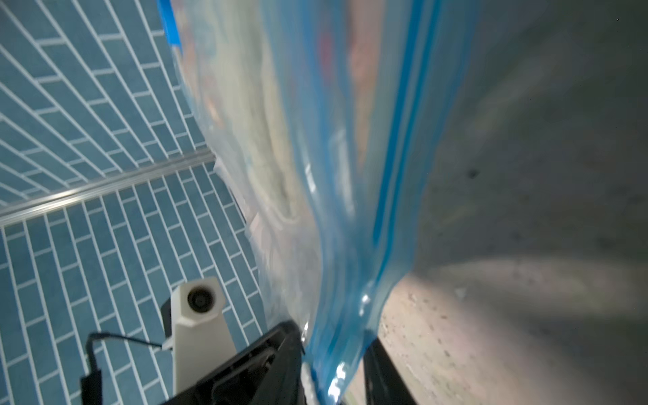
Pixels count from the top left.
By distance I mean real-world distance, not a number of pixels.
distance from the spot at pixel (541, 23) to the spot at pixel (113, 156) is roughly 859mm
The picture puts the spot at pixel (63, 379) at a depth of 521mm.
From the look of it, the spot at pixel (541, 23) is 45mm from the camera.
